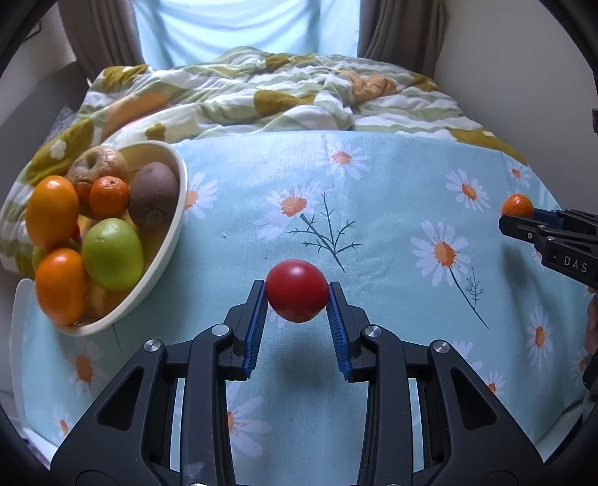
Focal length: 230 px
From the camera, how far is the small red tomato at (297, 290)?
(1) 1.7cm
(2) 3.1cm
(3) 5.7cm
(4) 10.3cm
4

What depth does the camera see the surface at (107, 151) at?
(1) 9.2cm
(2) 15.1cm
2

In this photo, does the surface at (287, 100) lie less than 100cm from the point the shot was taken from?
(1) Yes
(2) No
1

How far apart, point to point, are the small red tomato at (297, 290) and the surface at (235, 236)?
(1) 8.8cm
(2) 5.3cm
1

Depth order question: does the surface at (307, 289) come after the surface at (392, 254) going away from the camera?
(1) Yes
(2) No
2

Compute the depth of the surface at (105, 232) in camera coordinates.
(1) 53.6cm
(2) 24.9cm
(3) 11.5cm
3

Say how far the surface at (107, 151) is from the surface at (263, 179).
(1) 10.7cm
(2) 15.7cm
2

